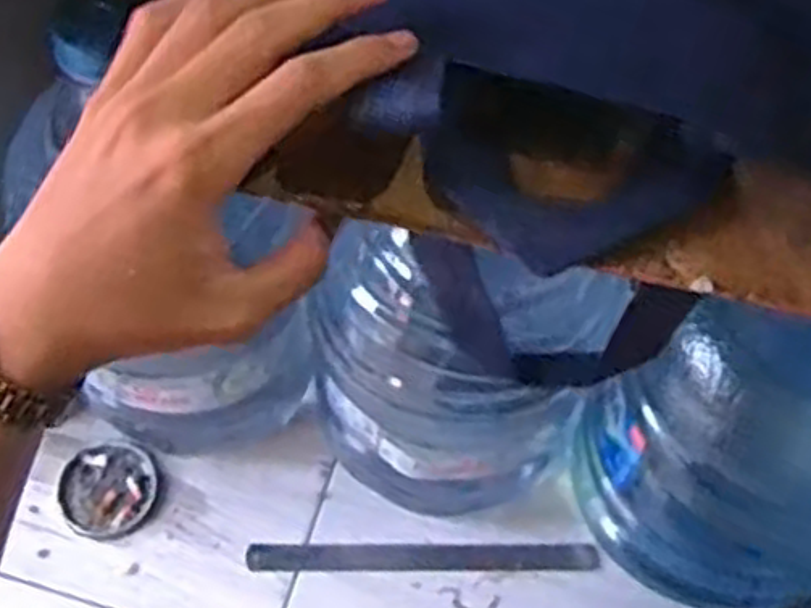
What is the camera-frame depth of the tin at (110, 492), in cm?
98.8
